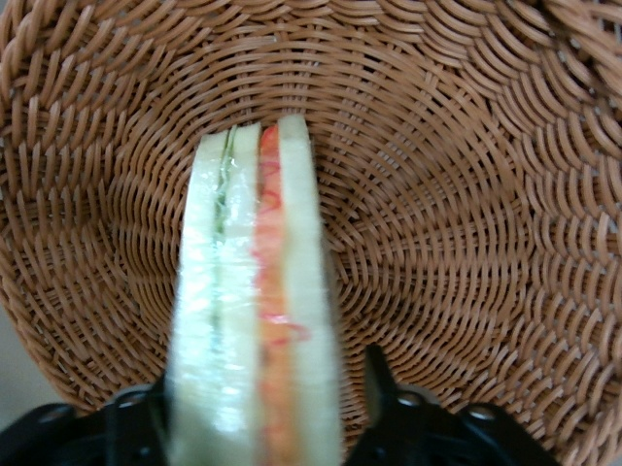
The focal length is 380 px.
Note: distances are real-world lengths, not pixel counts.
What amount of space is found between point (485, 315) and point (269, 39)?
0.528 feet

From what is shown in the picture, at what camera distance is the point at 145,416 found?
0.340 ft

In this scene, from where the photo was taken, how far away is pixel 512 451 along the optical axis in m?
0.089

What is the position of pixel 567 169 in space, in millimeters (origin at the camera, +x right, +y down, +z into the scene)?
(95, -26, 141)

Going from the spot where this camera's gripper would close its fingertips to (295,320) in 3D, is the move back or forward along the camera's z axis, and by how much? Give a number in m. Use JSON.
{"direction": "back", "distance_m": 0.043}

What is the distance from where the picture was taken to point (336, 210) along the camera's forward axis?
0.600 feet

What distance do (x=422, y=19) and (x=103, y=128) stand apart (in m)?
0.151

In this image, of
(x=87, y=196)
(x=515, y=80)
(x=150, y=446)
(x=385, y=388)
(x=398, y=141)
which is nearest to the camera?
(x=150, y=446)

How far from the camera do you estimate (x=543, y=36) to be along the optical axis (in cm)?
12.3

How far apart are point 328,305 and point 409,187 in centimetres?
7.7

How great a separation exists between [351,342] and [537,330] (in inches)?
3.55

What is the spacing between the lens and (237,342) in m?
0.117

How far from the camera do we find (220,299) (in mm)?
122

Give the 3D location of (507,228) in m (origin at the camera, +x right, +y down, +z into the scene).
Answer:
(0.086, -0.004, 0.167)

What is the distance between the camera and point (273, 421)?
4.38 inches

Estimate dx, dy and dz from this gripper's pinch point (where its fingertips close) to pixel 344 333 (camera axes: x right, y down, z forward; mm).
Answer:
(29, 0, 42)

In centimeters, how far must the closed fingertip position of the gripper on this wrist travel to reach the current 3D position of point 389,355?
6.8

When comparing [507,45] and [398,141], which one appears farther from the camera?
[398,141]

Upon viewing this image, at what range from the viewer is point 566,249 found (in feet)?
0.497

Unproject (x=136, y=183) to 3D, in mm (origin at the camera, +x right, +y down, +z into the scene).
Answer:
(-92, -29, 196)

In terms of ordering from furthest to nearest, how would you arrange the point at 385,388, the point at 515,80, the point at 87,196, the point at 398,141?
1. the point at 87,196
2. the point at 398,141
3. the point at 515,80
4. the point at 385,388

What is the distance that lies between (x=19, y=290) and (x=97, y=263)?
0.120 feet

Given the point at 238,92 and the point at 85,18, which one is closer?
the point at 85,18

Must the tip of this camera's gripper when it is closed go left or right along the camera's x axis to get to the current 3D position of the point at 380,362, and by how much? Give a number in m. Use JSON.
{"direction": "right", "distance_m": 0.036}

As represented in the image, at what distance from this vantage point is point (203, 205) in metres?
0.137

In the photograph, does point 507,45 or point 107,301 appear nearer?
point 507,45

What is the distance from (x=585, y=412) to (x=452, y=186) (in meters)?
0.105
